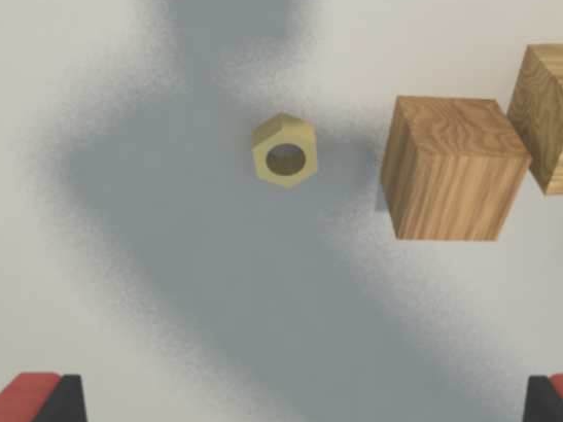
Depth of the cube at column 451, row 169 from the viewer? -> The depth is 0.209 metres.
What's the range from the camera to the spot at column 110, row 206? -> 0.268 metres from the camera.
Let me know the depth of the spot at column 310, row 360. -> Somewhere near 0.355 metres.
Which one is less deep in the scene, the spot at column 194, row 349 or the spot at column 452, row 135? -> It's the spot at column 452, row 135.
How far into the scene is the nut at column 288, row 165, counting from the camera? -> 0.249 metres or so.
